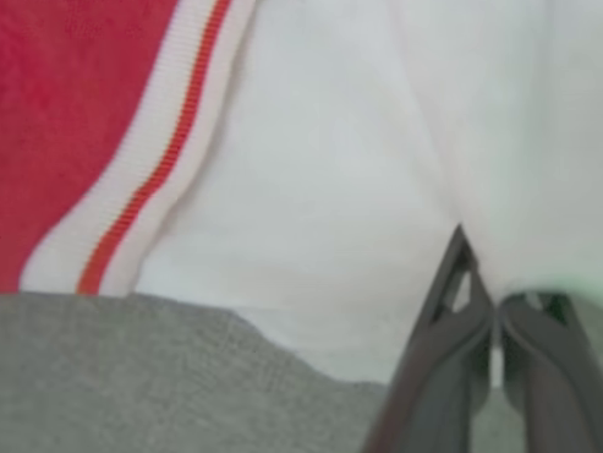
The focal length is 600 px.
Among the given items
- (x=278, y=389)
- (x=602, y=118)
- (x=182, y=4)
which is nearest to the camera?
(x=602, y=118)

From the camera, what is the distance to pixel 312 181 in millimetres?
146

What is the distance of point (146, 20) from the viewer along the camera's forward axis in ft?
0.491

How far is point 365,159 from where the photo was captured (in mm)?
140

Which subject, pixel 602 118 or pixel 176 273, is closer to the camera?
pixel 602 118

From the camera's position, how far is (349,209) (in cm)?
14.4

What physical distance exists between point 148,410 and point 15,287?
45 mm

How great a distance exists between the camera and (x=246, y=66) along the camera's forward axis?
147 millimetres

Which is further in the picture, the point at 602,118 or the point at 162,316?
the point at 162,316

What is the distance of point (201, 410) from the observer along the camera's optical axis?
0.175 metres

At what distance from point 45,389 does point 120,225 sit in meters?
0.055

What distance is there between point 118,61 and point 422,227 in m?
0.079

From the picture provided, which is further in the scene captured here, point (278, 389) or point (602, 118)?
point (278, 389)

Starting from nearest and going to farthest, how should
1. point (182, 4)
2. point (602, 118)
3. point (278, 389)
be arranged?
1. point (602, 118)
2. point (182, 4)
3. point (278, 389)

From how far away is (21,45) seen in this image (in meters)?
0.160

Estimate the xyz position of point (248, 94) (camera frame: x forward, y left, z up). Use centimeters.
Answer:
(14.8, 1.2, 3.1)

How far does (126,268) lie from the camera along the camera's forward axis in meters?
0.165

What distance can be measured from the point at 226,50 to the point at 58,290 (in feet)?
0.240

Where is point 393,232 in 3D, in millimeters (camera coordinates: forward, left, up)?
(142, -21, -1)

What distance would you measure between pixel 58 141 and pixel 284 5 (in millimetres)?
62

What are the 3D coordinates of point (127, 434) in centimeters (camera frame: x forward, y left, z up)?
(18.2, 4.5, -5.6)

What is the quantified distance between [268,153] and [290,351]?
2.07 inches

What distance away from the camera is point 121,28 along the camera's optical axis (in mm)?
151
